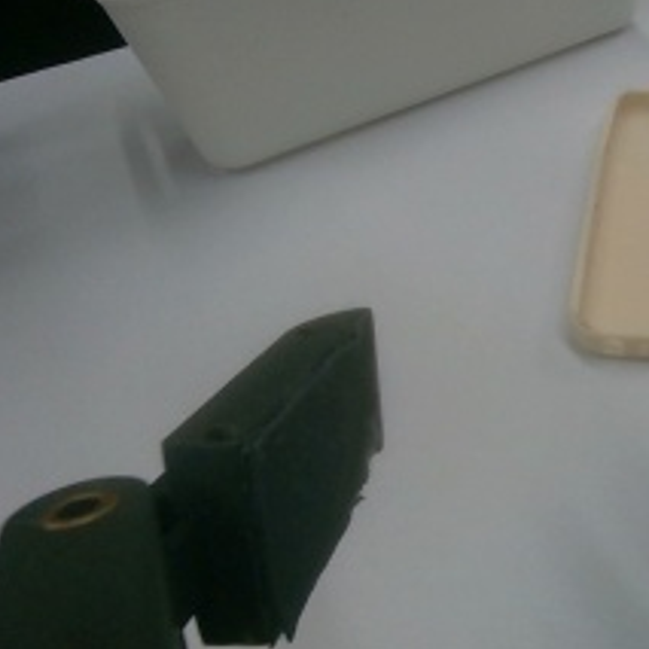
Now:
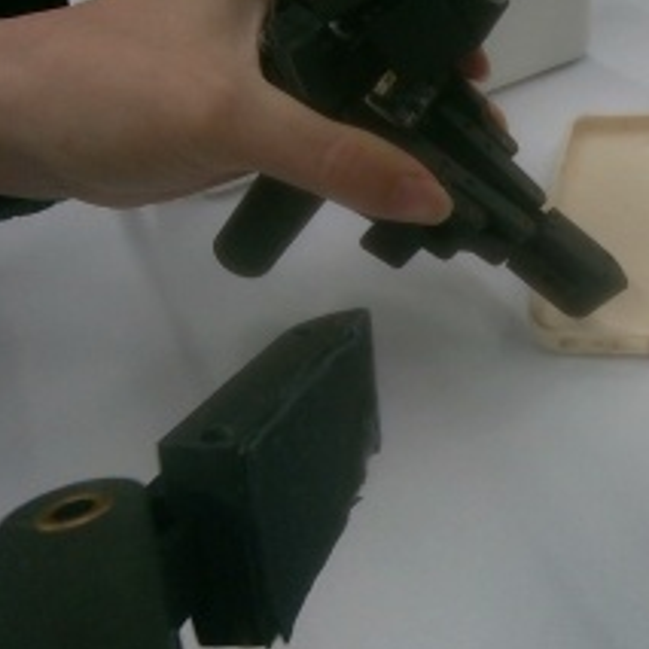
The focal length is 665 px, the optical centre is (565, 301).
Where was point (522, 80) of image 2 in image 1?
[562, 51]
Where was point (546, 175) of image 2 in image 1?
[588, 158]
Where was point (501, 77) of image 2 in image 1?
[538, 45]
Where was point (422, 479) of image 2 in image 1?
[449, 495]
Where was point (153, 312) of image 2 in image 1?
[170, 298]
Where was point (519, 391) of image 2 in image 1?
[556, 397]
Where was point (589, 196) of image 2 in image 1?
[634, 180]
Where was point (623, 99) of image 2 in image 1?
out of view
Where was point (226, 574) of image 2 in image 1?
on the gripper
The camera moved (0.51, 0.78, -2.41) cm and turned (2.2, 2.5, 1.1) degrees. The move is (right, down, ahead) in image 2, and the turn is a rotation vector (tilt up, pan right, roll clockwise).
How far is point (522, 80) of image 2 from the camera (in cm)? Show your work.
Same point in image 1: (562, 51)
Lens distortion: small
Without the rotation = (562, 51) rotated by (-2.2, -2.5, -1.1) degrees = (529, 80)
Shift in x = 529 - 522 = 7 px, too small to triangulate
Estimated depth ≈ 42.1 cm
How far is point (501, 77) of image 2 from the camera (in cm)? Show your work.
Same point in image 1: (538, 45)
Lens distortion: small
Without the rotation = (538, 45) rotated by (-2.2, -2.5, -1.1) degrees = (505, 74)
Shift in x = 505 - 501 = 4 px, too small to triangulate
Estimated depth ≈ 40.6 cm
